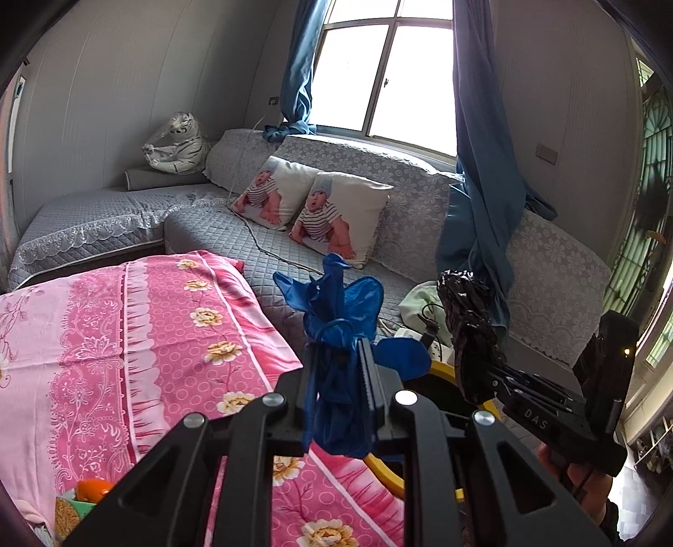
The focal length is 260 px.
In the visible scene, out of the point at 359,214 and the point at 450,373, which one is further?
the point at 359,214

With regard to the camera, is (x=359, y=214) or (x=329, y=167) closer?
(x=359, y=214)

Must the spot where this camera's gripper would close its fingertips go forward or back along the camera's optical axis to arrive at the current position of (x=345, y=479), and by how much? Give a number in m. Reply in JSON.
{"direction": "forward", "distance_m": 0.078}

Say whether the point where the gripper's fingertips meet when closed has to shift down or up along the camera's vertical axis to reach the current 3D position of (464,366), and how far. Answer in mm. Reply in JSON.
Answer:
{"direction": "down", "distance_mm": 34}

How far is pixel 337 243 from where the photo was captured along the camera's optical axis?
102.6cm

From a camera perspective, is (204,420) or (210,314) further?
(210,314)

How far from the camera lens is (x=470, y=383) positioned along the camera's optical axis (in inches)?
7.49

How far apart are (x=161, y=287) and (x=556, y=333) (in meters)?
1.236

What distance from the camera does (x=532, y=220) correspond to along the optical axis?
2.656ft

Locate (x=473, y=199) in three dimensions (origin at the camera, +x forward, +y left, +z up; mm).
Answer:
(831, -509, 323)

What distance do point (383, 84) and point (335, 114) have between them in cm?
44.8

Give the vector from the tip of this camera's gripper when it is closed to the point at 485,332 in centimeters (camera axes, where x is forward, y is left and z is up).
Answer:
(5.3, -12.1, -0.3)

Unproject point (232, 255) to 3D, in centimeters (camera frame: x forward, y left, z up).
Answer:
(82.5, 35.2, 10.4)

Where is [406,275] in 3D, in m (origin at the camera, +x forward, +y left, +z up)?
(1.067, -0.296, 0.046)

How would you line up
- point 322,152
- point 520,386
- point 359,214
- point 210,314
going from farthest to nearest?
point 322,152 > point 359,214 > point 210,314 > point 520,386

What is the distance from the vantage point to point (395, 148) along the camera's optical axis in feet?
4.787

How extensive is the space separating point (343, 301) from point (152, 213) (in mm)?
1404

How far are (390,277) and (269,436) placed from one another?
98.2 centimetres

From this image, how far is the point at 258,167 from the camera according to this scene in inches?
58.41

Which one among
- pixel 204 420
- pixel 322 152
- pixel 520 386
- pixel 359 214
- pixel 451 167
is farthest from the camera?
pixel 322 152

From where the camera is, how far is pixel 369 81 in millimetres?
1417

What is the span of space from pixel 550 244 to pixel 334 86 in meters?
1.833

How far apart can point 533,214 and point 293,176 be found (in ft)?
3.716

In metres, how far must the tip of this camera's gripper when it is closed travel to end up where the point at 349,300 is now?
0.029

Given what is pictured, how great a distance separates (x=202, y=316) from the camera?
360mm

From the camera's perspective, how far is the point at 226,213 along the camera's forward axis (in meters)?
1.224

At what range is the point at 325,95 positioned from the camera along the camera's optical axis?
5.389 ft
